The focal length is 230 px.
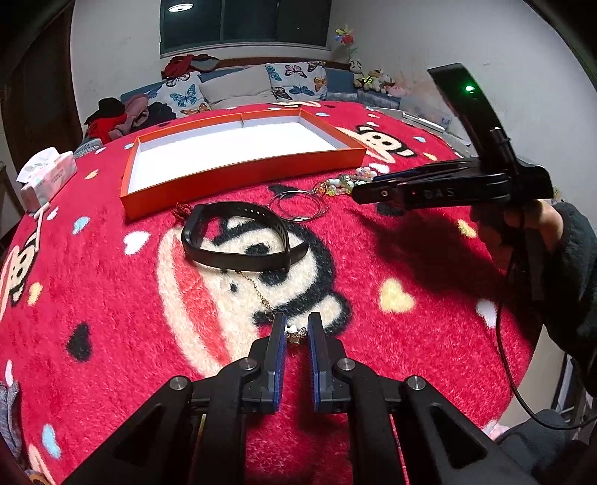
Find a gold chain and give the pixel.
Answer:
[258, 291]

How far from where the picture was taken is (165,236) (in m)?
0.177

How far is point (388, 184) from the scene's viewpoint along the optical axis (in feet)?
0.560

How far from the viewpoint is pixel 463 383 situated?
0.380 feet

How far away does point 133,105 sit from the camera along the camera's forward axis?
0.951 m

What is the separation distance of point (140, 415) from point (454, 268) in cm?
24.5

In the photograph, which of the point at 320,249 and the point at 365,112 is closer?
the point at 320,249

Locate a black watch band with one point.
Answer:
(239,261)

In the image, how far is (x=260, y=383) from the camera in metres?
0.071

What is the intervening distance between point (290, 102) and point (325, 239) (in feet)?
1.680

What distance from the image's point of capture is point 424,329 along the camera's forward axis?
0.472 ft

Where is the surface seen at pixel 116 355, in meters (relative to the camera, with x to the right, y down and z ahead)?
(-0.124, 0.065, 0.109)

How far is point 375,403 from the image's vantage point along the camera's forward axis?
0.186 ft

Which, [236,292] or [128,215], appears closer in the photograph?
[236,292]

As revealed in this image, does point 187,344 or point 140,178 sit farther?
point 140,178

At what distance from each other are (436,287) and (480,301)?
0.056m

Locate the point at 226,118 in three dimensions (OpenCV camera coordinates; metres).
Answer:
(-0.122, -0.237, 0.319)

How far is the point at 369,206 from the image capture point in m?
0.235

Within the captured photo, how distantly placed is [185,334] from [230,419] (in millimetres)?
94
